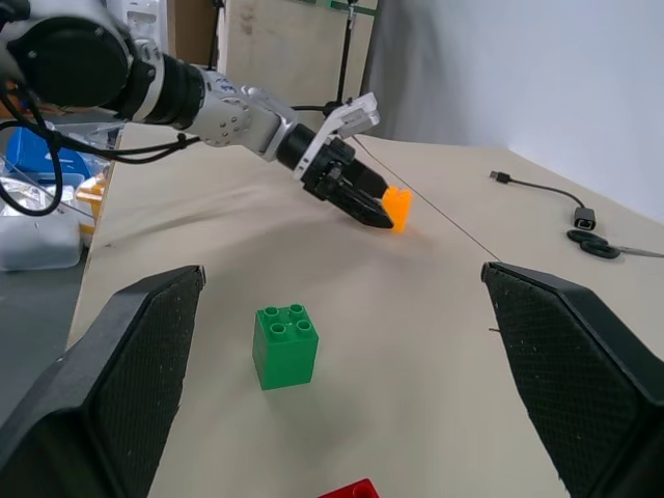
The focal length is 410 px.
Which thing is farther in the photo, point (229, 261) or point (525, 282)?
point (229, 261)

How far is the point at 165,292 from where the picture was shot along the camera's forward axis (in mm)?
81

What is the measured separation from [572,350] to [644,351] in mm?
10

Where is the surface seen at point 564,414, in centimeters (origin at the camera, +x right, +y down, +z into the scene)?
(4.2, 3.0, 7.2)

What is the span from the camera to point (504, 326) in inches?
3.73

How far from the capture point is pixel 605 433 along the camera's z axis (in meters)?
0.06

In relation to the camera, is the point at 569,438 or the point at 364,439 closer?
the point at 569,438

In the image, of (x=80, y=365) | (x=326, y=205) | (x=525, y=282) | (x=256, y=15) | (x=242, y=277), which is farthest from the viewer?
(x=256, y=15)

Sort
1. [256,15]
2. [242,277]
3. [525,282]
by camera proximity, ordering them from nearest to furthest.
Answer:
[525,282], [242,277], [256,15]

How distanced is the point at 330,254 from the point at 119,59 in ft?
0.75

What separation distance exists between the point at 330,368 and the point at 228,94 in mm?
258

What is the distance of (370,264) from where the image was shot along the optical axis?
39.4 centimetres

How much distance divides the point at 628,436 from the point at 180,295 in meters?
0.08

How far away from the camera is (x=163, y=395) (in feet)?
0.25

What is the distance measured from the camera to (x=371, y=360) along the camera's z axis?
11.22 inches

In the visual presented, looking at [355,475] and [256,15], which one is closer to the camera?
[355,475]

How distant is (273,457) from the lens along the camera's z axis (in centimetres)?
21.2

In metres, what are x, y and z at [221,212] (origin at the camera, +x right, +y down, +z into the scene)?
(-0.111, -0.037, 0.432)

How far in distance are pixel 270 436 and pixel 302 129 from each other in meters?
0.30

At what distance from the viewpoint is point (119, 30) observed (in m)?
0.28

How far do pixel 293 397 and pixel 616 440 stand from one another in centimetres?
20.7

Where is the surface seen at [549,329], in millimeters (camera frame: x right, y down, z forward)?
(41, 15, 76)

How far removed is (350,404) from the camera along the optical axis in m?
0.25
